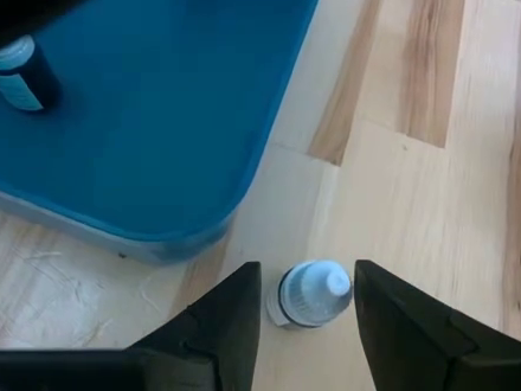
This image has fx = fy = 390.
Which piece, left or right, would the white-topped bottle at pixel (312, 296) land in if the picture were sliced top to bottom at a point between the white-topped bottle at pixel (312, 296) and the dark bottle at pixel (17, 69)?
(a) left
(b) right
(b)

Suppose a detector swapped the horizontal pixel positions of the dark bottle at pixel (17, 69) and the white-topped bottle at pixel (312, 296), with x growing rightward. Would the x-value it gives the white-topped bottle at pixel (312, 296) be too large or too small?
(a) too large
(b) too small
(b)

